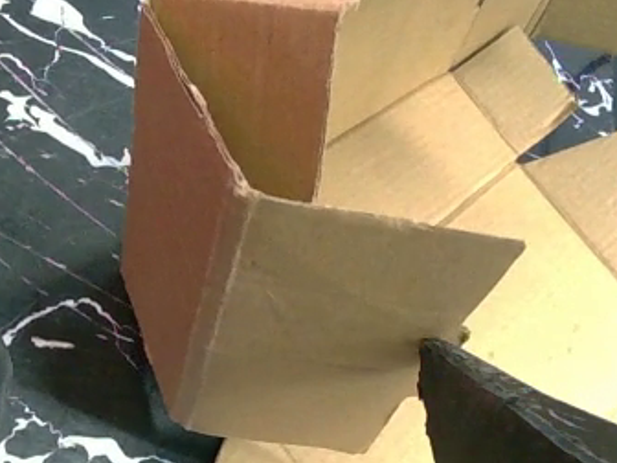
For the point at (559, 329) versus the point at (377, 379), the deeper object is the point at (559, 329).
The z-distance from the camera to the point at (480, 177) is 28.4 cm.
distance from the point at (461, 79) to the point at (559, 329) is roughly 10.5 cm
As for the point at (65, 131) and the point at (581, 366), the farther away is the point at (581, 366).
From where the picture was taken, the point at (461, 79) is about 30.1 cm away.
